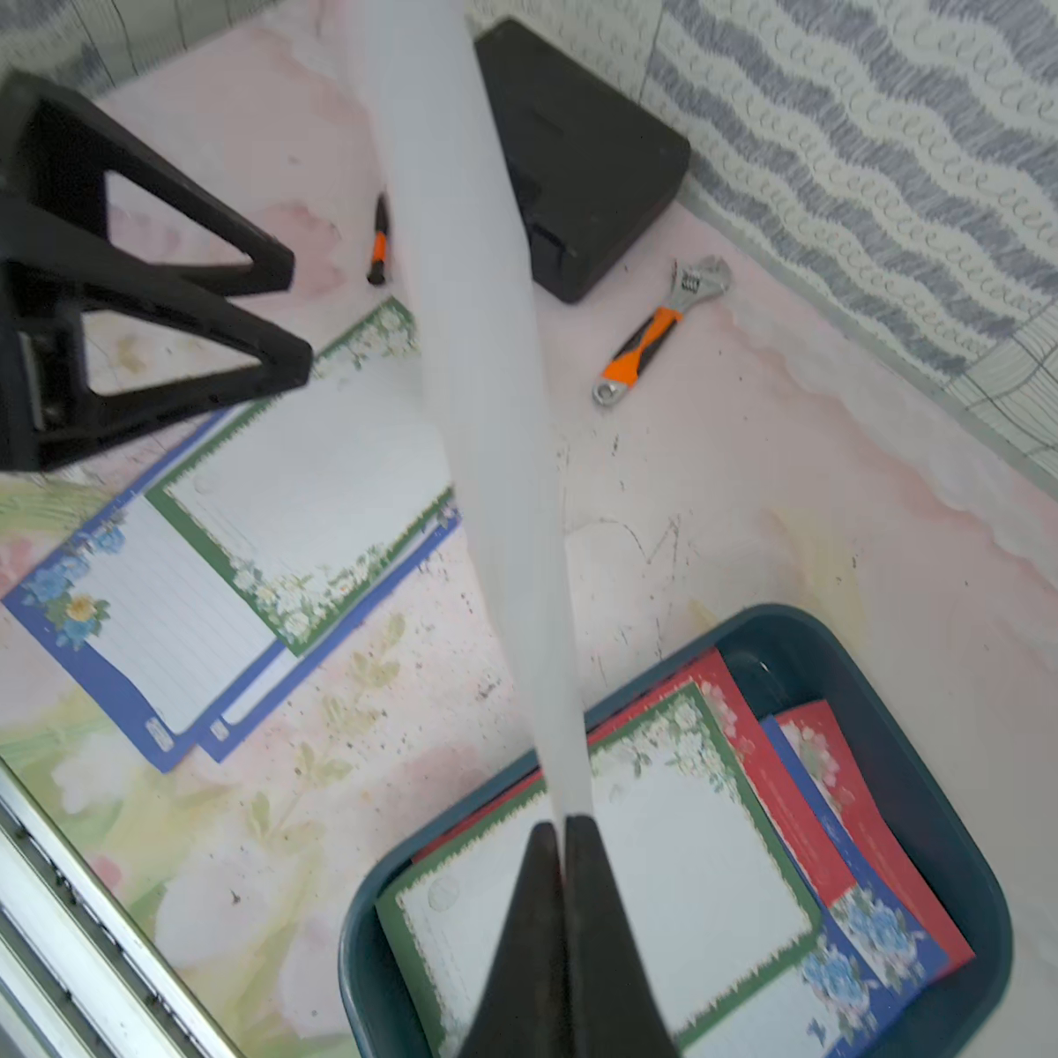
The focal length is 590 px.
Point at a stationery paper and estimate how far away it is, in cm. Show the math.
Location: (230, 567)
Opposite edges: (188, 439), (357, 622)
Size in pixels = √((357 - 188)² + (622 - 439)²) = 249 px
Actual size ≈ 19.0 cm
Distance = focal length × actual size / size in pixels = 590 × 19.0 / 249 = 45.0 cm
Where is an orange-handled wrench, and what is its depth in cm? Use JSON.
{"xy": [700, 280], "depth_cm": 56.6}
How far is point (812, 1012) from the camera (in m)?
0.364
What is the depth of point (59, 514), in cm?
43.0
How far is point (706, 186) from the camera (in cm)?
62.1
